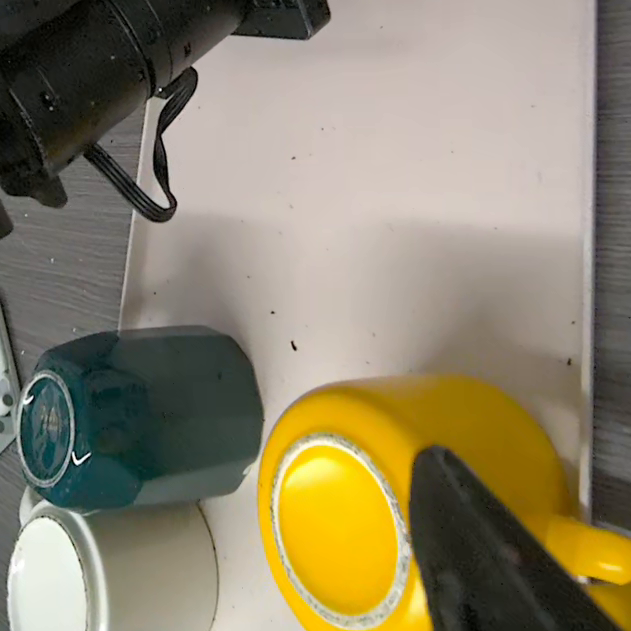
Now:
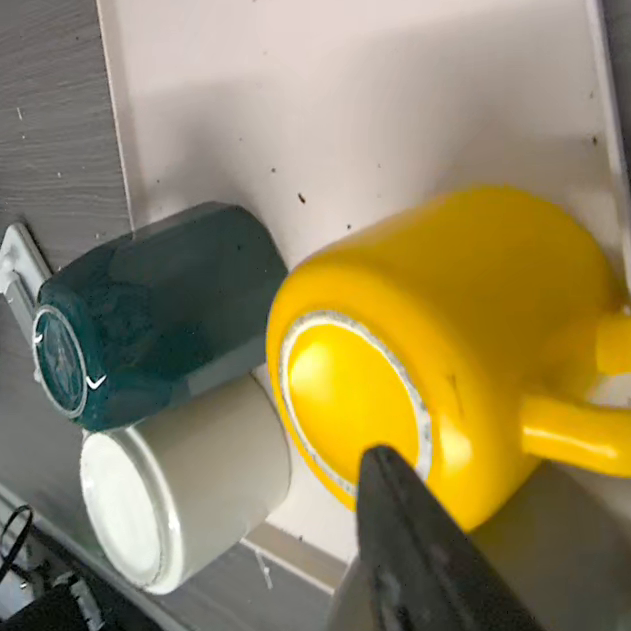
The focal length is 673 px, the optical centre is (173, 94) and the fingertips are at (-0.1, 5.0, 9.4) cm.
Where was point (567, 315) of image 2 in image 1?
[527, 506]
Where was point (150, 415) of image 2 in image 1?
[105, 510]
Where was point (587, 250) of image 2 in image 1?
[548, 456]
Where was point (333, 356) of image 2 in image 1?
[327, 478]
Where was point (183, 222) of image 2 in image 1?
[178, 335]
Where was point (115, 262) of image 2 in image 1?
[117, 349]
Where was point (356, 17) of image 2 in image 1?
[379, 200]
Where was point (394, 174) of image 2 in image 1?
[386, 346]
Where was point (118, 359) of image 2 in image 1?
[103, 441]
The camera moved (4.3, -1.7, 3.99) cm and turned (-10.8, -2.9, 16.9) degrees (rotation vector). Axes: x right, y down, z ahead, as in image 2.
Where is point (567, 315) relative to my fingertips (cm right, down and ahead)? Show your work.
Match in image 1: (527, 506)
Lens distortion: small, but non-square pixels can throw off triangulation
Estimated depth ≈ 19.7 cm
Right of the camera ≈ 11.6 cm
Down from the camera ≈ 6.1 cm
From the fingertips = (right, down, depth) - fingertips = (11.6, 6.1, 19.7) - (-0.1, 5.0, 9.4) = (11.7, 1.1, 10.3) cm
Would closing now pinch that exact spot? no
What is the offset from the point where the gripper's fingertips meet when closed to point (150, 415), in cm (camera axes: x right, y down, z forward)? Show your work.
Match in image 1: (105, 510)
Lens distortion: small
Without the rotation = (105, 510) rotated by (10.8, 2.9, -16.9) degrees = (239, 350)
Disparity in x = 239 - 150 = 89 px
Pixels from centre = 239 - 173 = 66 px
Depth = (focal length · move right - pixels from centre · move ahead) / disparity = (673 · 4.3 - 66 · 3.99) / 89 = (2893.9 - 263.34) / 89 = 2630.56 / 89 = 29.6 cm
Right of the camera ≈ -1.0 cm
Down from the camera ≈ 13.2 cm
From the fingertips = (right, down, depth) - fingertips = (-1.0, 13.2, 29.6) - (-0.1, 5.0, 9.4) = (-0.9, 8.2, 20.2) cm
Would closing now pinch that exact spot? no
